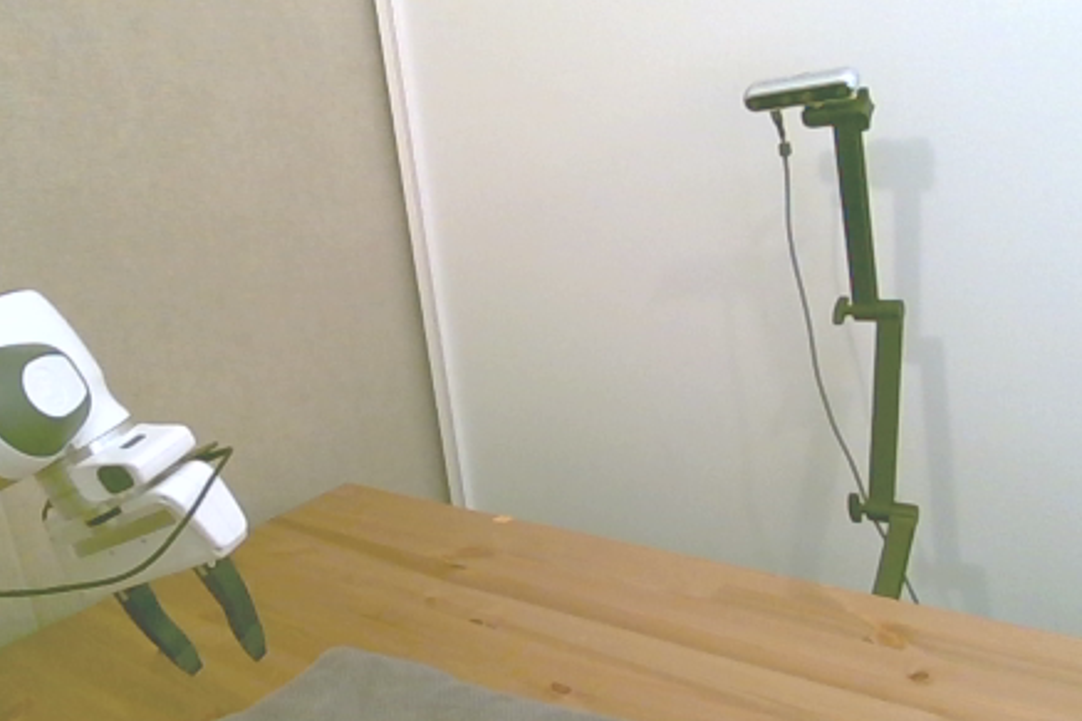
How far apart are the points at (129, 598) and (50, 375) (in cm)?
24.1
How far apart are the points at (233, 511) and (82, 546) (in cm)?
16.2
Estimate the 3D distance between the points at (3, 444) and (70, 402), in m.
0.060
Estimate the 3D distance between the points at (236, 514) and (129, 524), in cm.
9.4
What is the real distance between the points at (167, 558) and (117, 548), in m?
0.054
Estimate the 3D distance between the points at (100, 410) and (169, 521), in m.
0.104
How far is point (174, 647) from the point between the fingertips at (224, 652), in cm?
4.7
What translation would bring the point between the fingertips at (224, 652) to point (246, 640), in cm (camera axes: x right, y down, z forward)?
2.9, -2.1, -3.7
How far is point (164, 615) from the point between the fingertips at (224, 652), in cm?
6.3
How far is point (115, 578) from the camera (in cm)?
83.0
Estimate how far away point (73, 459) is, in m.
0.757
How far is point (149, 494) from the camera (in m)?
0.749
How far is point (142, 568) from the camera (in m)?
0.808
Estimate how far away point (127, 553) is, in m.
0.808
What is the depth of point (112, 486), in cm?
75.2
